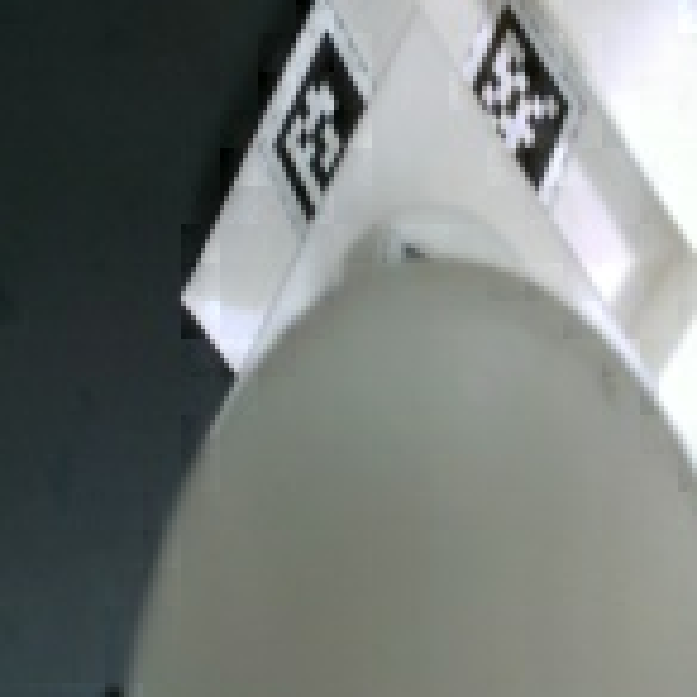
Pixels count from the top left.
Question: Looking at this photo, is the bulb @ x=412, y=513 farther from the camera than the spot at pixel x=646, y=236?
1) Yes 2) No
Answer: 2

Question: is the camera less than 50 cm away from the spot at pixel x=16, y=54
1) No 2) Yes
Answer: 2

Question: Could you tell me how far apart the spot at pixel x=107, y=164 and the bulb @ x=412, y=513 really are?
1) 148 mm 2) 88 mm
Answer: 1

